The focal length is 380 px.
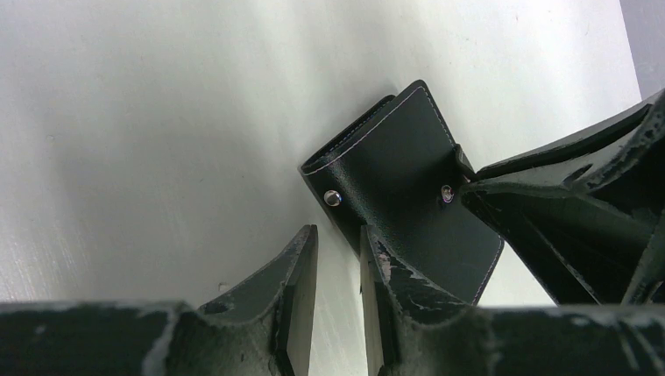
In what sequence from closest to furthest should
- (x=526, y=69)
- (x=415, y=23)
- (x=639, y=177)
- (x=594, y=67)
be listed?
(x=639, y=177) < (x=415, y=23) < (x=526, y=69) < (x=594, y=67)

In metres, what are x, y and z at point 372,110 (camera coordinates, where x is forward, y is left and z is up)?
(0.177, -0.019, 0.036)

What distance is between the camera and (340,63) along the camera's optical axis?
6.81 inches

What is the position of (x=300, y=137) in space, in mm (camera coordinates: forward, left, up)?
(156, 13, 21)

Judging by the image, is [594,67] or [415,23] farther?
[594,67]

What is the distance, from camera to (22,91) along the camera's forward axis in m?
0.105

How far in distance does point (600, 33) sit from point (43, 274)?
0.494 m

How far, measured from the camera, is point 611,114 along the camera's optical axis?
37.7 centimetres

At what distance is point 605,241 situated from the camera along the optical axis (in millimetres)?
108

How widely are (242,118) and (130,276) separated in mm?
65

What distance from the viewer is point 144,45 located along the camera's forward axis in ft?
0.409

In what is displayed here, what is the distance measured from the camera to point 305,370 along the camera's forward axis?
113mm

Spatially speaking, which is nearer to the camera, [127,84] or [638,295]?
[638,295]

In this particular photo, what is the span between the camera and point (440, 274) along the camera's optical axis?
175 mm

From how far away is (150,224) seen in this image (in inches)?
4.70

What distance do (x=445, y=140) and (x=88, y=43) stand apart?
0.146 metres

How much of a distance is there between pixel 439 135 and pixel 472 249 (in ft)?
0.198

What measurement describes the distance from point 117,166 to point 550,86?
31.3 centimetres

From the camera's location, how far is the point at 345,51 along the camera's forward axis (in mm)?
176

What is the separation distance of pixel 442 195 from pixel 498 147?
0.298 feet

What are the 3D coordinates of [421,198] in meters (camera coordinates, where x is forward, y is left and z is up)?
(0.169, -0.040, -0.005)

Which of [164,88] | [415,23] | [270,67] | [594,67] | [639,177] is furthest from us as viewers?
[594,67]
